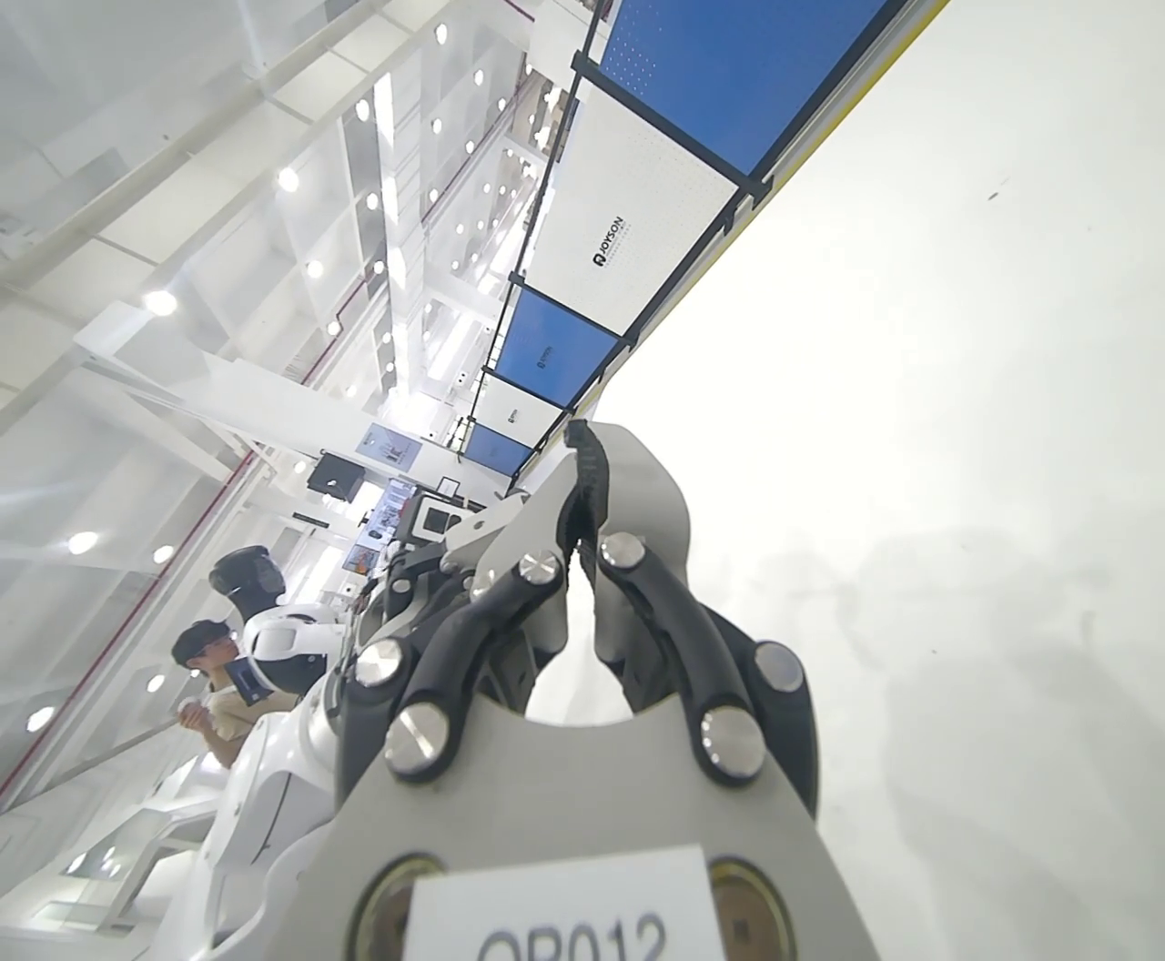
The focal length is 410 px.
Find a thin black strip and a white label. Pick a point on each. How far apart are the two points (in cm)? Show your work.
Thin black strip: pixel (584, 68), depth ≈ 176.1 cm
White label: pixel (644, 905), depth ≈ 4.2 cm
Offset across the image ≈ 171.7 cm
Depth offset = 176.1 − 4.2 = 171.9 cm
Distance = √(offset across the image² + depth offset²) = √(171.7² + 171.9²) = 243.0 cm
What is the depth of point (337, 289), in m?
4.640
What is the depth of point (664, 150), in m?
1.992
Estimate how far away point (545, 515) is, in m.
0.104
